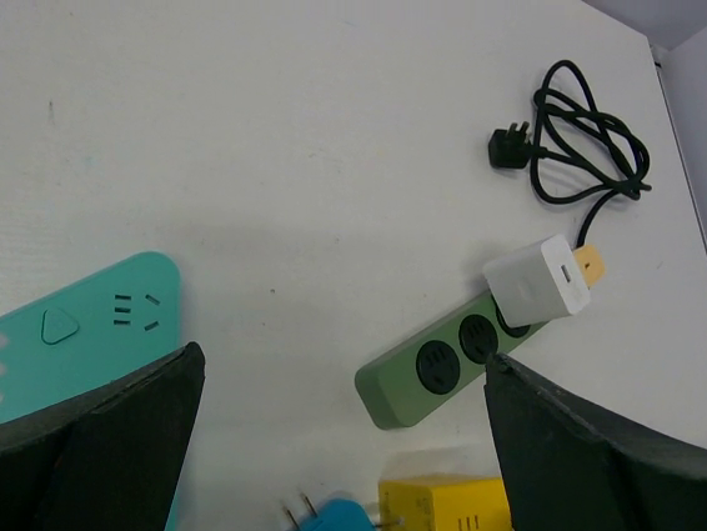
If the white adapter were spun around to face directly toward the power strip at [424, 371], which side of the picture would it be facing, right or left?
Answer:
left
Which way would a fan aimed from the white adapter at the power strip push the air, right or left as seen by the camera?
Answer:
left
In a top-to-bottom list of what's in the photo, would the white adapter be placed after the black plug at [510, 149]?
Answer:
yes
